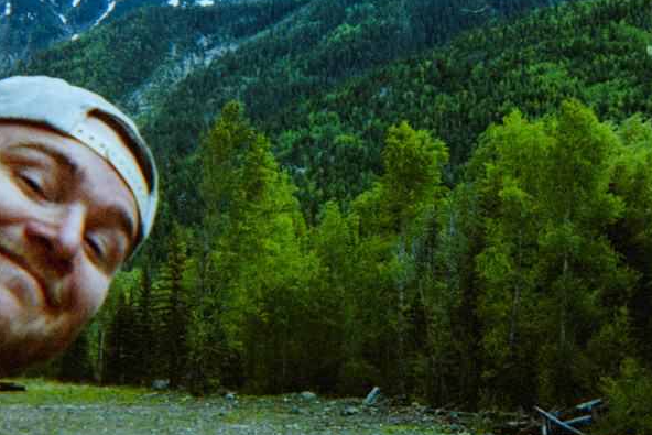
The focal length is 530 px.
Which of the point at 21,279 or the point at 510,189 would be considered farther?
the point at 510,189

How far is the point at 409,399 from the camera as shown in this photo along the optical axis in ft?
63.1

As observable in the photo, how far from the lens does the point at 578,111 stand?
1407 centimetres

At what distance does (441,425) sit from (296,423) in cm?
402

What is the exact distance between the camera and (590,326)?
48.6 ft

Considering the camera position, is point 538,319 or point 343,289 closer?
point 538,319

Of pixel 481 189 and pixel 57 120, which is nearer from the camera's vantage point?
pixel 57 120

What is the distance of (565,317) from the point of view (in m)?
14.5

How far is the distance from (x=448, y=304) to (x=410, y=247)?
2514 millimetres

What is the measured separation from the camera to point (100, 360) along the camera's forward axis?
504cm

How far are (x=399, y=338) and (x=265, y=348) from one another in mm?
7300

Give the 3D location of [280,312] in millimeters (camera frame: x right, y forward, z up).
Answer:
(-1870, 23829, -4083)

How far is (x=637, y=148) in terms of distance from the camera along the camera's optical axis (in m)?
20.2

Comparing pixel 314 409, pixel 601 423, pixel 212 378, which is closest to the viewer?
pixel 601 423

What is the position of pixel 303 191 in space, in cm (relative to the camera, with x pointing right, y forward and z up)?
(-306, 7990, 405)

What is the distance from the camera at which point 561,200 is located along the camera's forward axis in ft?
47.5

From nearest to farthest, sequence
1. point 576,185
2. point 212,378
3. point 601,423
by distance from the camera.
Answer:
point 601,423 → point 576,185 → point 212,378

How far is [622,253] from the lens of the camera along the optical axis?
1609 centimetres

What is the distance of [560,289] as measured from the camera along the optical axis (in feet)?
48.1

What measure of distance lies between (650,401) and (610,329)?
7.64 feet

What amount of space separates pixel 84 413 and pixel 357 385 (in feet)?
54.6

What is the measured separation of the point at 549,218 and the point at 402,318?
6.73m

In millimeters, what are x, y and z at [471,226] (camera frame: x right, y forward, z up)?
(5312, 18658, -320)
